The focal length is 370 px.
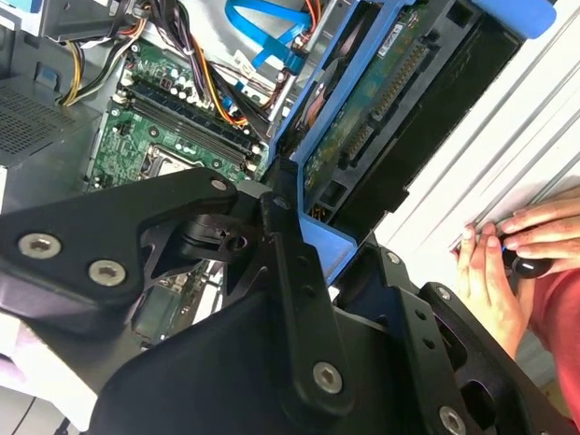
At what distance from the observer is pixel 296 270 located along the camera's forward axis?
89mm

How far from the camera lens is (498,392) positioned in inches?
3.61

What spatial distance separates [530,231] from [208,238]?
430mm

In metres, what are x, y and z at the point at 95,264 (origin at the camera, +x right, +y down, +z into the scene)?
(-0.036, 0.009, 0.068)

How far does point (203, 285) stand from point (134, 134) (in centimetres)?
21.3

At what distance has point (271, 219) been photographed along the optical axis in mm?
109

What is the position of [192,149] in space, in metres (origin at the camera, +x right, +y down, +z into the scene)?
(-0.108, -0.075, 0.412)

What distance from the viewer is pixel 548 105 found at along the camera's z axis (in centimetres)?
38.8

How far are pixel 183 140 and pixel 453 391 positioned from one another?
381 mm

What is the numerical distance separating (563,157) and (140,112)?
1.552ft

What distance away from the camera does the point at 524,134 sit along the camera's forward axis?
0.41 metres

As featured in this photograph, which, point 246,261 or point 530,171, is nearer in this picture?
point 246,261

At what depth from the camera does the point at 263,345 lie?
7.5 centimetres

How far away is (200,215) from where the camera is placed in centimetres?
10.5

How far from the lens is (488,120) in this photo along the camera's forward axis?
399mm

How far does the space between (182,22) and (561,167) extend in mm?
433

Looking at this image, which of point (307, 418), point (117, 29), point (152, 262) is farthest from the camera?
point (117, 29)

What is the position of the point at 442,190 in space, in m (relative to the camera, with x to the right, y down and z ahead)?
(0.184, -0.032, 0.445)

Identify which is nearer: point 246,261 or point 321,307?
point 321,307

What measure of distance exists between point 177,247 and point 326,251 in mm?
49

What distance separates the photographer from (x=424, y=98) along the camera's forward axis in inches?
4.24

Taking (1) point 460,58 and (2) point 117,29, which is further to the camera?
(2) point 117,29

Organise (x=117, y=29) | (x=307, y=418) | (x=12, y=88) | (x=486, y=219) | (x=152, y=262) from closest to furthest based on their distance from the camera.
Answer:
(x=307, y=418)
(x=152, y=262)
(x=117, y=29)
(x=12, y=88)
(x=486, y=219)
